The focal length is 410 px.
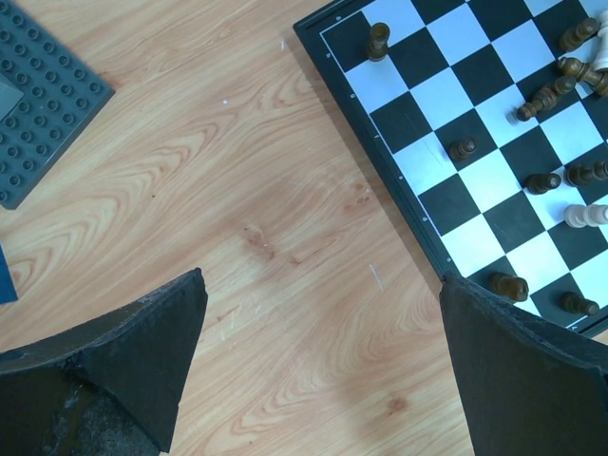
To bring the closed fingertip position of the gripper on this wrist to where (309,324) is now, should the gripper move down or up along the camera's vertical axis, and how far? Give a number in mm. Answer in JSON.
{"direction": "down", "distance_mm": 58}

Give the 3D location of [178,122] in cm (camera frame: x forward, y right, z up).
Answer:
(33.7, -10.1, 8.5)

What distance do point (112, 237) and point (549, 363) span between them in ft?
1.093

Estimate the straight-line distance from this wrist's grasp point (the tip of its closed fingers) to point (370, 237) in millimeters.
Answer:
183

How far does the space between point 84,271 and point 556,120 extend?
1.270 feet

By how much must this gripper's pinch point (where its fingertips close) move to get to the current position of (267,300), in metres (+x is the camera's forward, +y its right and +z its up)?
(0.182, -0.036, -0.039)

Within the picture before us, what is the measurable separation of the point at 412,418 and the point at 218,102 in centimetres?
29.8

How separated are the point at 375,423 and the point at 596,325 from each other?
7.25 inches

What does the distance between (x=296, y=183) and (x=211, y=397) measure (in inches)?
7.31

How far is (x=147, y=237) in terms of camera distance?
338 millimetres

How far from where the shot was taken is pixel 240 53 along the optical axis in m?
0.334

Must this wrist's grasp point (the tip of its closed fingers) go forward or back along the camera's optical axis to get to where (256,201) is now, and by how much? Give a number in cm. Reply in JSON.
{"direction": "forward", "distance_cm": 18.3}

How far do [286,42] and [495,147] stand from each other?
18.3cm

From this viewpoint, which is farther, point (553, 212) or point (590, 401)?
point (553, 212)

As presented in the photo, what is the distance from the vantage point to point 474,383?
0.113 m

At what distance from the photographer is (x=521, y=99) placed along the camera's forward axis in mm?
297

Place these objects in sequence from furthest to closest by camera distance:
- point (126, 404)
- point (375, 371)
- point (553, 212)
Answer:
point (375, 371), point (553, 212), point (126, 404)

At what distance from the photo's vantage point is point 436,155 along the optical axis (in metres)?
0.302

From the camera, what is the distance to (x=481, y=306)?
10.9 centimetres

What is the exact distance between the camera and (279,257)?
331 mm

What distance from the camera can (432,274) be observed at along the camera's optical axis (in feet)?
1.057

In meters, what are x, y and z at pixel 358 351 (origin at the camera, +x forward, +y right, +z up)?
(0.326, 0.044, -0.098)

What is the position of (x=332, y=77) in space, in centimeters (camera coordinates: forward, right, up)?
(30.8, 2.2, 11.3)

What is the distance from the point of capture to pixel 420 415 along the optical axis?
322 mm

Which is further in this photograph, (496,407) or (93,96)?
(93,96)

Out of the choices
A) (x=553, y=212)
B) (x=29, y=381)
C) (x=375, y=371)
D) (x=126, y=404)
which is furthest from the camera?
(x=375, y=371)

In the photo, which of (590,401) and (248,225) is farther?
(248,225)
